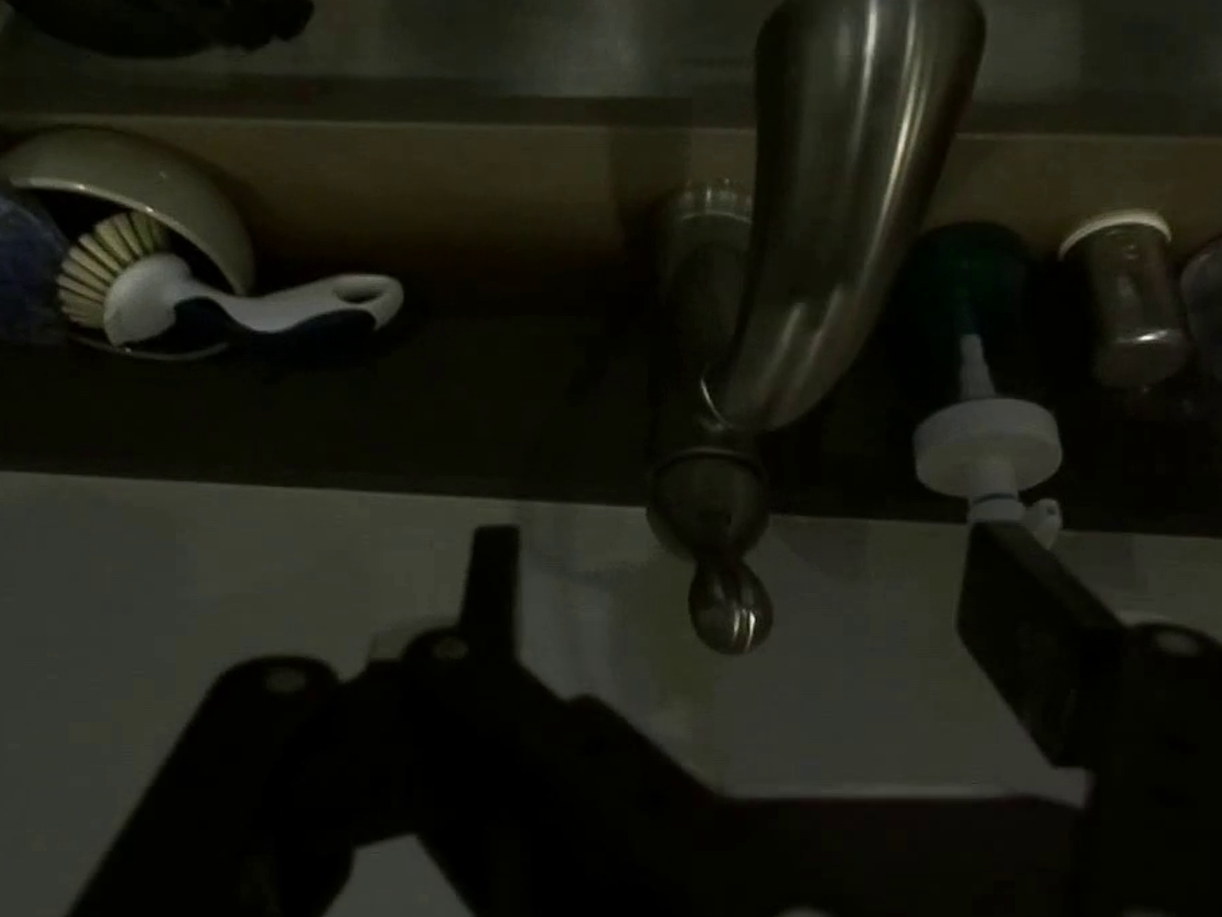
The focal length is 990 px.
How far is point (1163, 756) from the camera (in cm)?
9.2
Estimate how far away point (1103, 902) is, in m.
0.072
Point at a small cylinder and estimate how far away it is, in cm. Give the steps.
Location: (1140, 313)
Edges: (1107, 213), (1154, 386)
Size in the image = √((1154 - 1107)² + (386 - 213)²) = 179 px
Actual size ≈ 8.0 cm
Distance = focal length · actual size / size in the image = 990 · 8.0 / 179 = 44.2 cm
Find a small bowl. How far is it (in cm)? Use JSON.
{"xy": [153, 182], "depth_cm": 44.0}
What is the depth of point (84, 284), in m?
0.455
